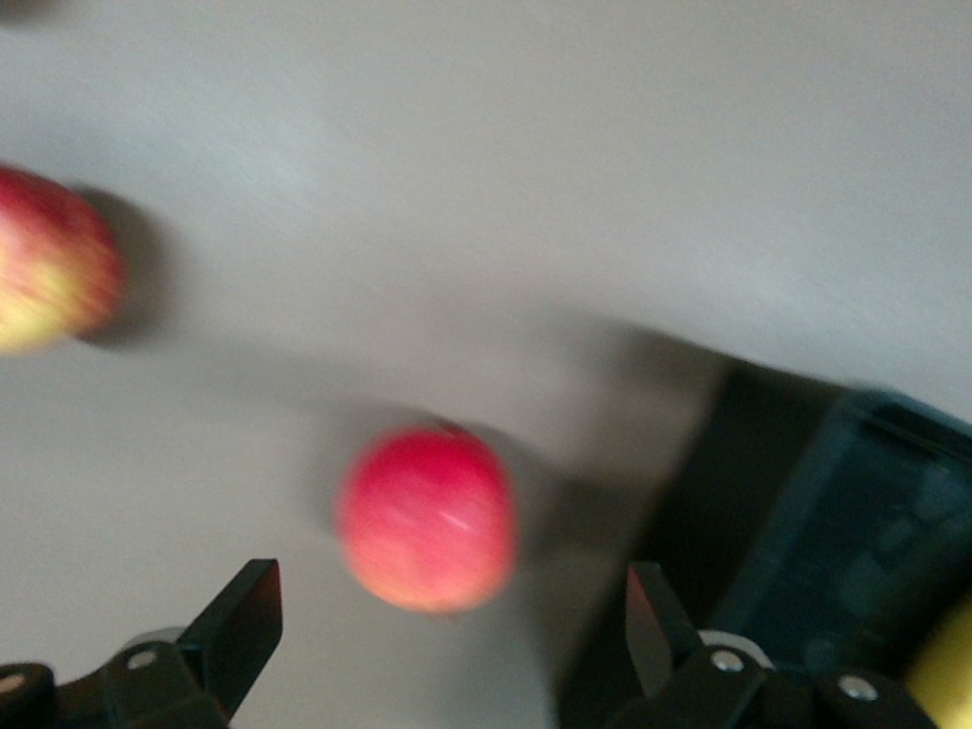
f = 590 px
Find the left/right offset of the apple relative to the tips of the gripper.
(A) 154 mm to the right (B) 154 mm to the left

(B) 154 mm to the left

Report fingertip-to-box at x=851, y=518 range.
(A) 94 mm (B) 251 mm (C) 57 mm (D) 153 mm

(B) 251 mm

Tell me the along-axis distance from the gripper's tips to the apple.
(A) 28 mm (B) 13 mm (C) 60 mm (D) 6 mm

(C) 60 mm

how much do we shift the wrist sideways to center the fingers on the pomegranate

15 mm to the left

